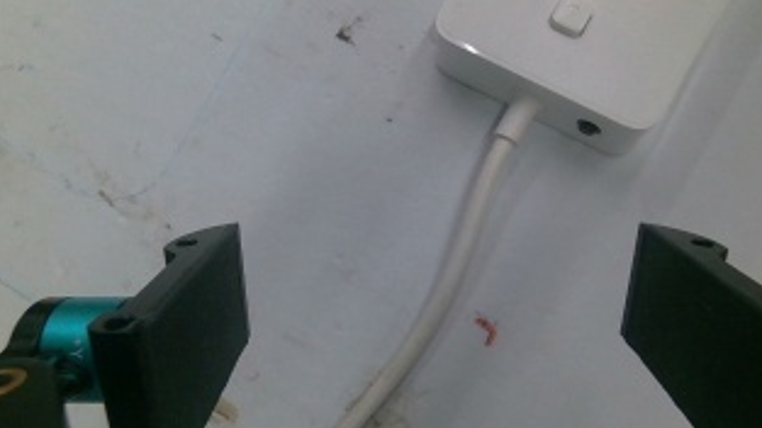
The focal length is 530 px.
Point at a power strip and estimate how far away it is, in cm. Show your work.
Position in the image: (578, 32)
Endpoints: (439, 55), (695, 55)
Size in the image = 695 − 439 = 256 px
Actual size ≈ 8.8 cm
Depth = focal length × actual size ÷ size in the image = 530 × 8.8 ÷ 256 = 18.2 cm
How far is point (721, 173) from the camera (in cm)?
19.9
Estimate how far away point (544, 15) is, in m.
0.185
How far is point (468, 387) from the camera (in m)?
0.202
